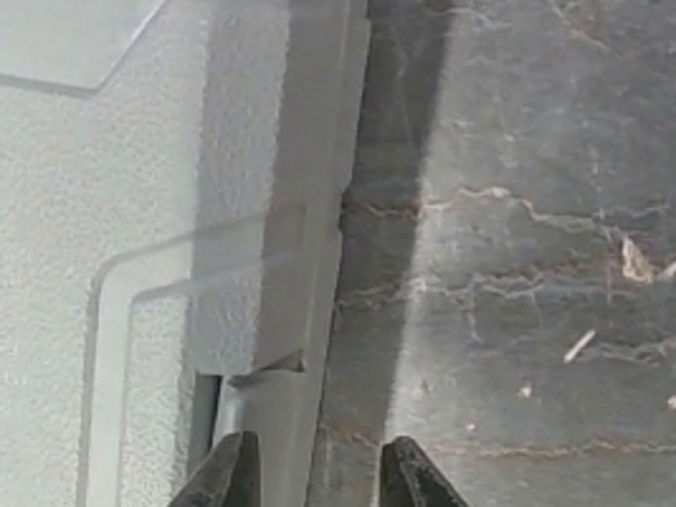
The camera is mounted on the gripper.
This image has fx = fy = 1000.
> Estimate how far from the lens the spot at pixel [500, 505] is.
18.6 centimetres.
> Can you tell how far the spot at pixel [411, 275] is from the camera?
18.5 centimetres.
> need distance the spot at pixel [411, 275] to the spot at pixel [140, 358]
5.7 centimetres.
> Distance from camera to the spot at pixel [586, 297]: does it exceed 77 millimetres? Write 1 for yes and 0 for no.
1
